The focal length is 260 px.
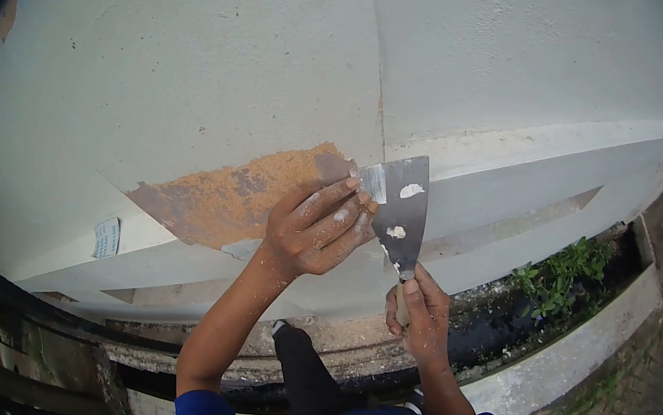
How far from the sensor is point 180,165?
0.193m

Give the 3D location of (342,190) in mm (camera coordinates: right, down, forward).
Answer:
(10, -15, 221)

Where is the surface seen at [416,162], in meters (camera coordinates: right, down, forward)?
(0.077, -0.041, 0.221)

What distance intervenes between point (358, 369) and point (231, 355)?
96.4cm

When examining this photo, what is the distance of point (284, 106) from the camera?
164mm

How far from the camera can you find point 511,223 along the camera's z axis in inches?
27.62

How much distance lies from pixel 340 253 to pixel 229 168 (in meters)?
0.118

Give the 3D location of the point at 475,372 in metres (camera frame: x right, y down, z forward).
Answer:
(0.850, 0.988, 1.118)

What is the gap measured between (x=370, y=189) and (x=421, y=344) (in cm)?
16.9

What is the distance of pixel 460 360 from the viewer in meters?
1.385

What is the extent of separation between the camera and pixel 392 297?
0.268 m

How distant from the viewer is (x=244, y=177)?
219 millimetres

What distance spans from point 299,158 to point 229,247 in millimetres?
203

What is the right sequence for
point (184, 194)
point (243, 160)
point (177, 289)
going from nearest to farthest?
point (243, 160) < point (184, 194) < point (177, 289)

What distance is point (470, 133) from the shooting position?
0.918ft

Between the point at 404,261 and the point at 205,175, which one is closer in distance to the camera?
the point at 205,175

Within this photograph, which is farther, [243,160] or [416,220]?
[416,220]

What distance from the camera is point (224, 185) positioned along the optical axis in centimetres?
22.4

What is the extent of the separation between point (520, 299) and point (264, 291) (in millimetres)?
2035

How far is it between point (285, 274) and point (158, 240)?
204mm

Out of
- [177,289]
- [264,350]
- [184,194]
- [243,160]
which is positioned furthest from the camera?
[264,350]

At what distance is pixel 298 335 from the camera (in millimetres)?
725
